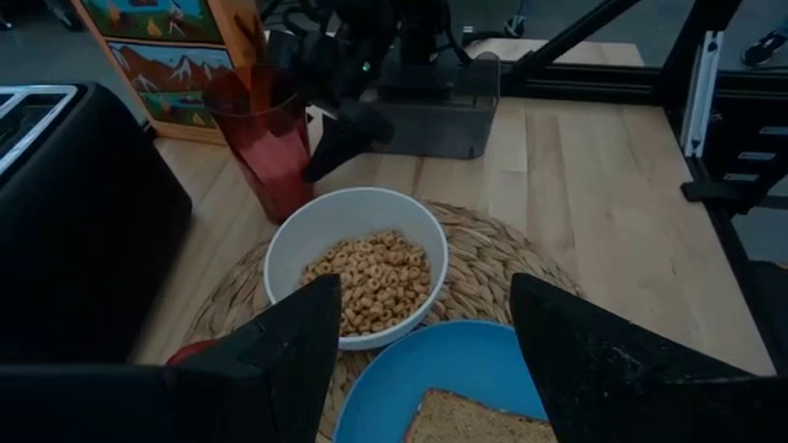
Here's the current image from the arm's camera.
Before approaching the toast slice located at x=452, y=420, the arm must first move 3.3 centimetres to the right and 19.7 centimetres down.
Moving straight along its axis, the tool tip reaches the level of the toast slice located at x=452, y=420 after 14.6 centimetres.
To be in line with the white bowl located at x=353, y=211, the fingertips should slide 5.3 centimetres to the left.
Only counting the approach direction, the white bowl located at x=353, y=211 is forward of the fingertip plane by 27.7 centimetres.
